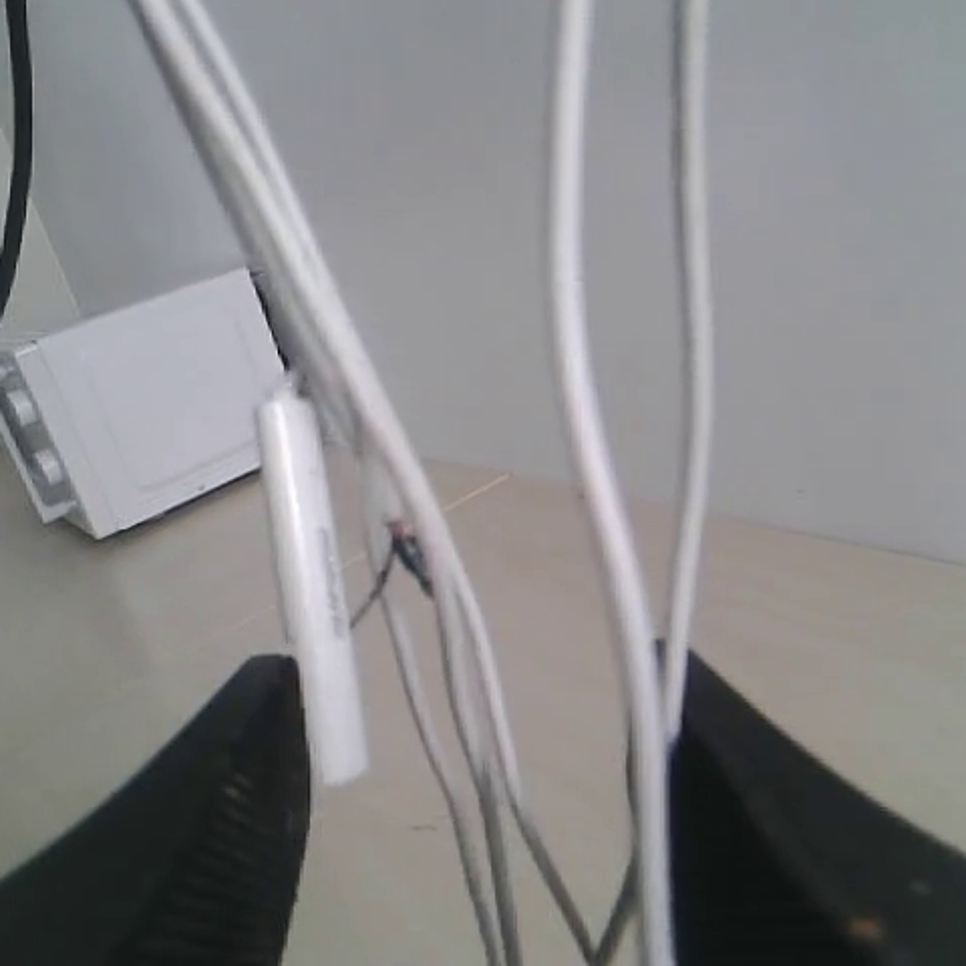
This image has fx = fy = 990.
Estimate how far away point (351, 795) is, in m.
0.581
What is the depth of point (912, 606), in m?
0.598
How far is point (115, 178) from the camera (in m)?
1.572
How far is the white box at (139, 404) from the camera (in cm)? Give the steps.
True span: about 24.4 cm
Opposite edges: (108, 315), (176, 506)
Span in the image = sqrt((176 - 108)^2 + (506 - 315)^2) = 203 px
Depth = focal length * true span / span in the image = 990 * 24.4 / 203 = 119.0 cm
